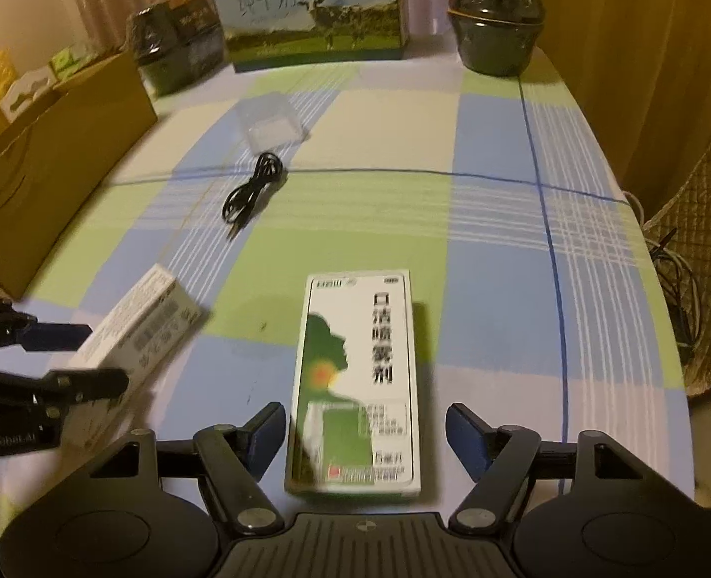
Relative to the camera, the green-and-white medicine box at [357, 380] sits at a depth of 15cm.
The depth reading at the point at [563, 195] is 27cm.
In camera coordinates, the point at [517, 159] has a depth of 30cm.
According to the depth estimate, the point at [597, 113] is 58cm from the camera.
